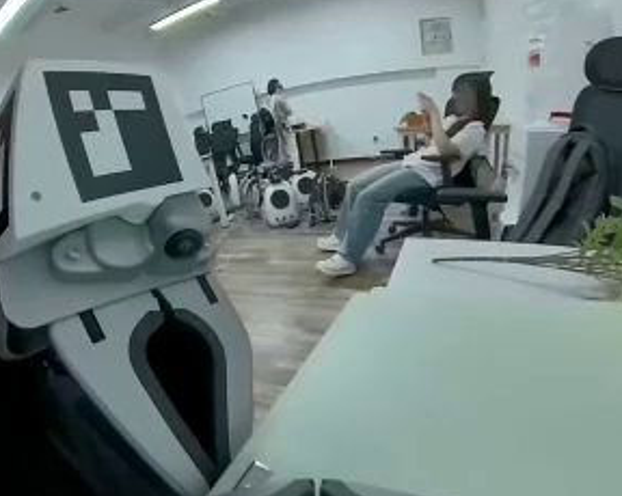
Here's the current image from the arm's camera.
Operator: the surface at (x=266, y=231) further than 6000 millimetres from cam
Format: JSON
Robot: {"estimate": false}
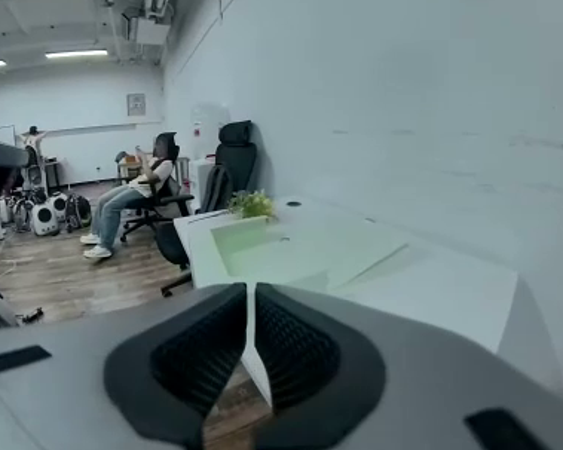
Operator: the surface at (x=366, y=58) further than 270 millimetres from cam
Format: JSON
Robot: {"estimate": true}
